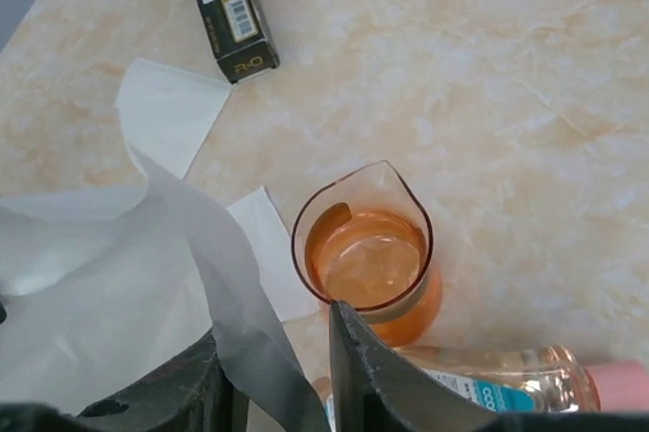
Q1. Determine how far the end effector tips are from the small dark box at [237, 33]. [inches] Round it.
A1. 13 in

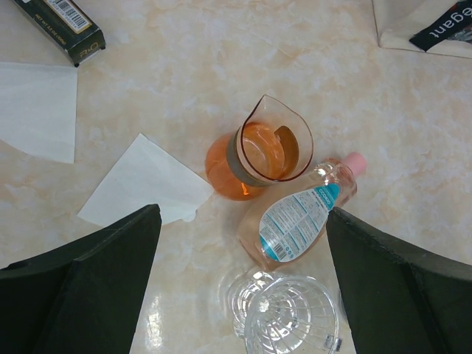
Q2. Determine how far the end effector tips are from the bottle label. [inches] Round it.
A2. 8 in

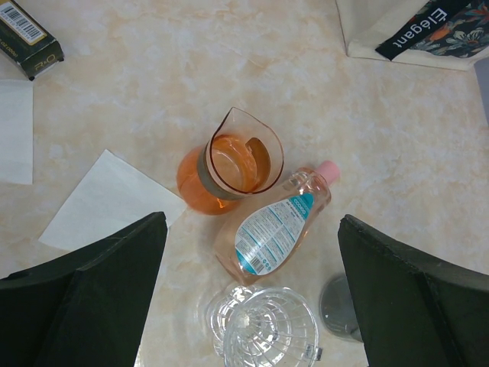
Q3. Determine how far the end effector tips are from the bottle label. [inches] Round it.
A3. 8 in

